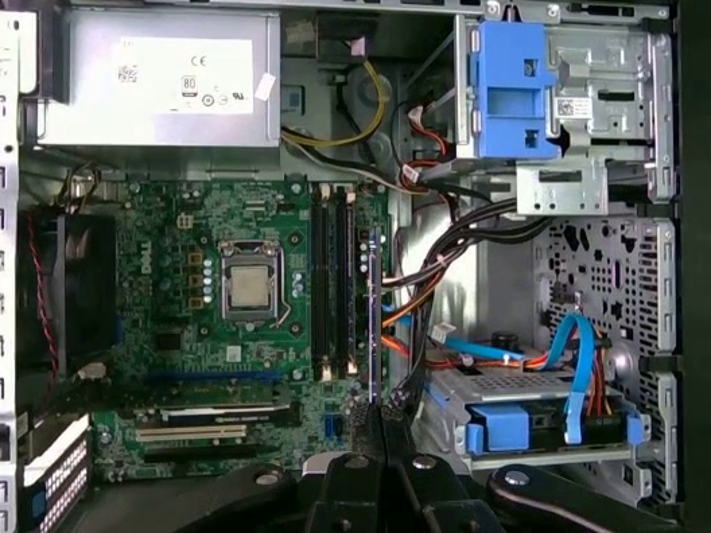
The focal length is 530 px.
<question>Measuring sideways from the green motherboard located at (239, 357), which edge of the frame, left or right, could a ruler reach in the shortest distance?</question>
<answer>left</answer>
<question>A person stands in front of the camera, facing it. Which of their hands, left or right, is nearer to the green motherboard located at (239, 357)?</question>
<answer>right</answer>
